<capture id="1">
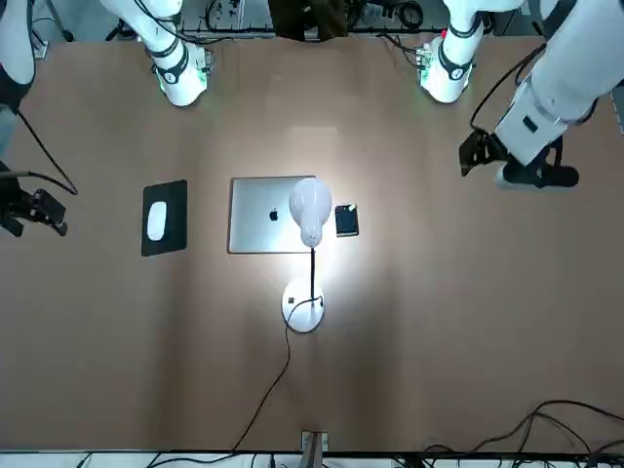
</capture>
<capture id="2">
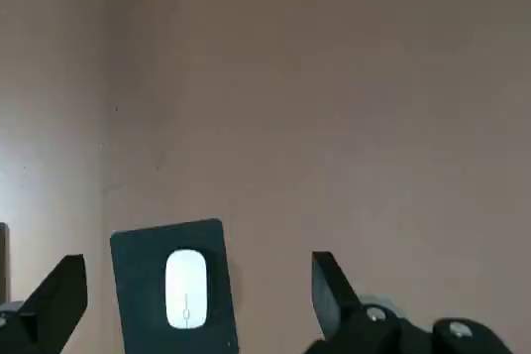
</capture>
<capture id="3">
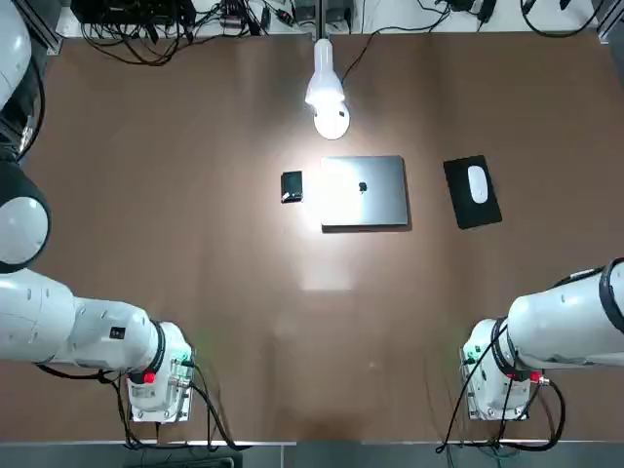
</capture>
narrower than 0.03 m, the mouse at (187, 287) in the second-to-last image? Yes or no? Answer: no
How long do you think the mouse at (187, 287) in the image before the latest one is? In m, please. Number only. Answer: 0.106
